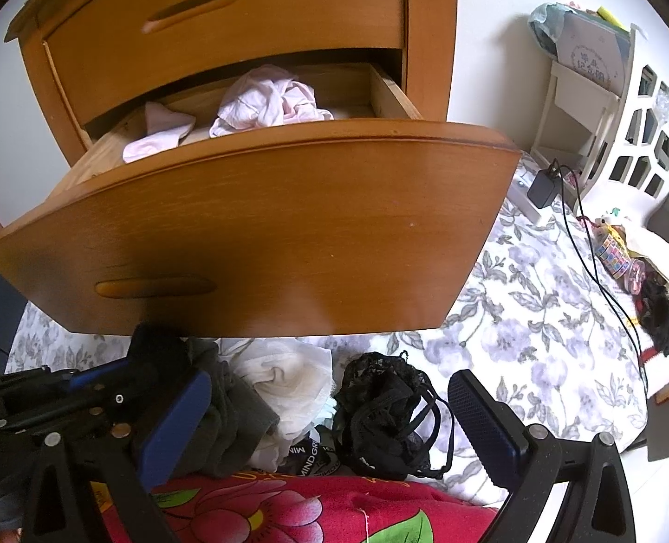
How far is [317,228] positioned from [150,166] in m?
0.075

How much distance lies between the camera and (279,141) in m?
0.087

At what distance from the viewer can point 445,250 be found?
13.0 cm

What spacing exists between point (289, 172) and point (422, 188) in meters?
0.050

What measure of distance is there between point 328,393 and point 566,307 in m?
0.379

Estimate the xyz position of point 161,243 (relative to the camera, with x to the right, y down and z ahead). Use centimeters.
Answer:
(-8.3, -1.5, 11.9)

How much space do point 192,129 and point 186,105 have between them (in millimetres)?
40

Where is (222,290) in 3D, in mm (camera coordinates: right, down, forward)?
(-64, 11, 153)

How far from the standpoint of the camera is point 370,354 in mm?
272

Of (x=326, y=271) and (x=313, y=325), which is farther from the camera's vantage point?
(x=313, y=325)

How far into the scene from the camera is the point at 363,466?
0.203 metres

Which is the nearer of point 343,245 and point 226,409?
point 343,245

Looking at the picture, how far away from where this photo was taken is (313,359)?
22.5 centimetres

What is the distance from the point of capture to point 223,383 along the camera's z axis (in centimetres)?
18.7

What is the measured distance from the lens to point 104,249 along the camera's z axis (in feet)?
0.388

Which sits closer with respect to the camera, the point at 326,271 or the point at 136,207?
the point at 136,207

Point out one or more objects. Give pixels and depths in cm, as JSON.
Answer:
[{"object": "floral sheet", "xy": [531, 307], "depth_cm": 33.2}, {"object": "red flowered cloth", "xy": [276, 516], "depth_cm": 9.0}, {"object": "dark garment", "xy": [229, 414], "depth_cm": 17.5}, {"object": "wooden drawer", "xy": [252, 219], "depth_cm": 11.2}, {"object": "crumpled white garment", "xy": [289, 386], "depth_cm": 20.5}]

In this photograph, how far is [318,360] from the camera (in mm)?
231
